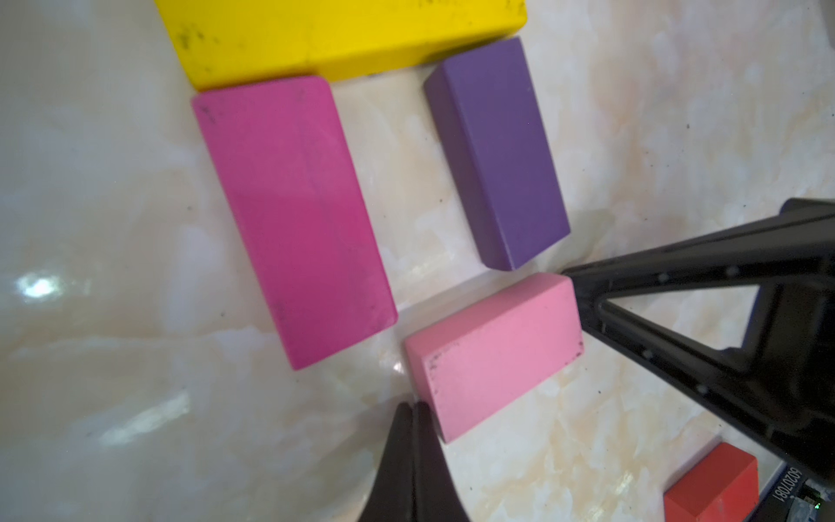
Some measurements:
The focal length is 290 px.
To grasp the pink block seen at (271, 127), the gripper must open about 1 inch.
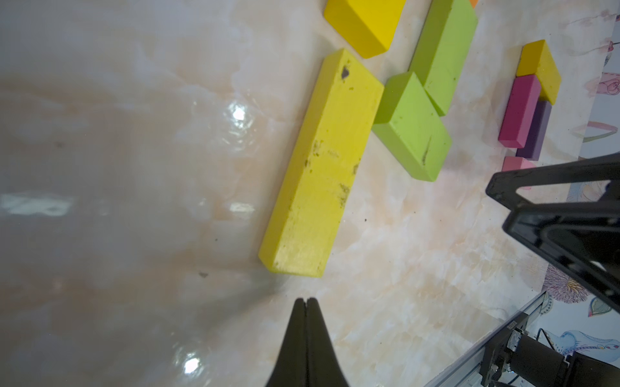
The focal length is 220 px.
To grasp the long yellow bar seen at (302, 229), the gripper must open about 1 inch.
